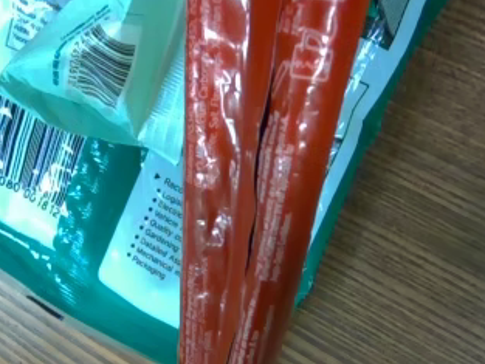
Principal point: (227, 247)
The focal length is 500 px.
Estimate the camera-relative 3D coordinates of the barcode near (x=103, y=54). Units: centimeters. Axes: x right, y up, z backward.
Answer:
[-2.8, 4.4, -11.3]
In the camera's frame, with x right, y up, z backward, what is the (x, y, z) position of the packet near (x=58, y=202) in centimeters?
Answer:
[-5.8, 1.6, -17.2]
